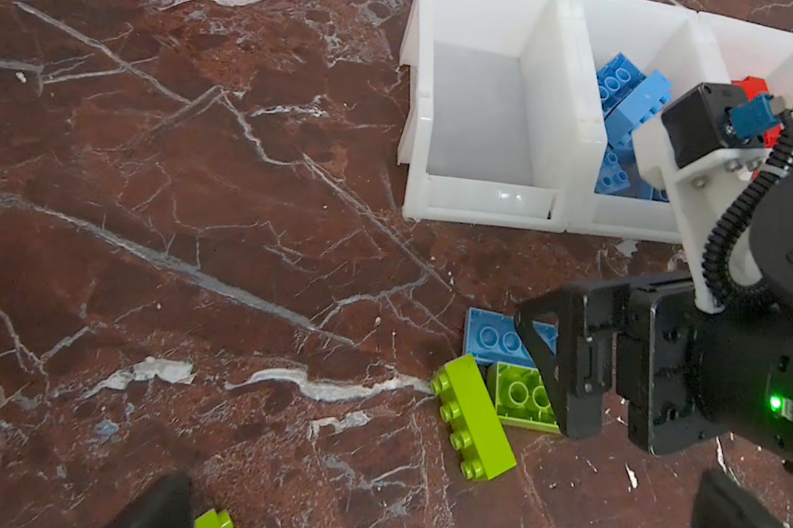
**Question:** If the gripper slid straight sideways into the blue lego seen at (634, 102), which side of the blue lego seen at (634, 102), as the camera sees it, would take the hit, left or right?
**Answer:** Left.

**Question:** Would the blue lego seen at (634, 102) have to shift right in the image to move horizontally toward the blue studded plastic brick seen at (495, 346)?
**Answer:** No.

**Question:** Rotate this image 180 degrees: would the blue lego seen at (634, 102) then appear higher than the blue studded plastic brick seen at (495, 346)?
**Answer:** No.

